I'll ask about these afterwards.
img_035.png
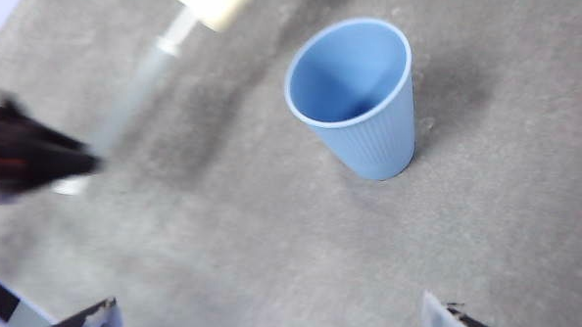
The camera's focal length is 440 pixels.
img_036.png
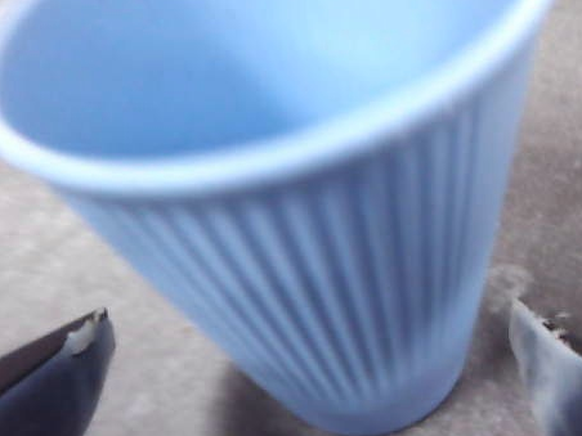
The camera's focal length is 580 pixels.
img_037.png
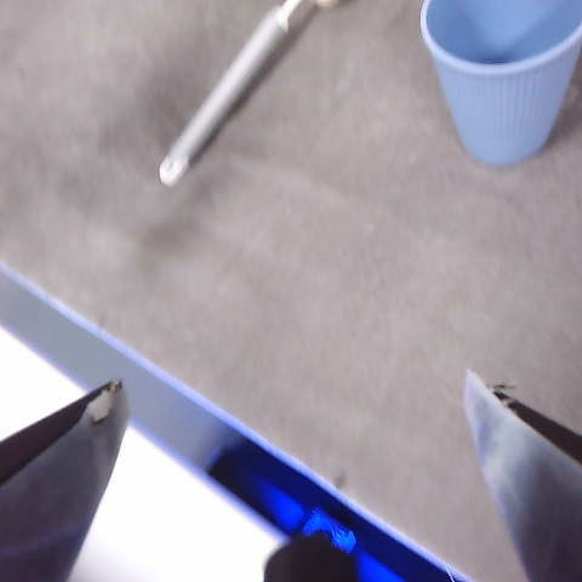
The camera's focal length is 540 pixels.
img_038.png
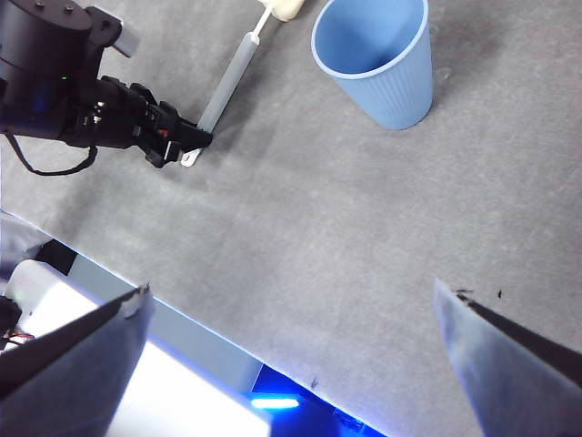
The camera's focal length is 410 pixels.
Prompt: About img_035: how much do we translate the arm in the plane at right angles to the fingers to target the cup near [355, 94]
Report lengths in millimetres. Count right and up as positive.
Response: [63, 42]

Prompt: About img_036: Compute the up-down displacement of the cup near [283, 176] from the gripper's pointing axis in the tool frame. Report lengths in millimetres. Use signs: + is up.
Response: 55

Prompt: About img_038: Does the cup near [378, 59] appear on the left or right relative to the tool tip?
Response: right

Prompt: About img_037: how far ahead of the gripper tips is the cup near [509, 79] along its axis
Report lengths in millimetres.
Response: 181

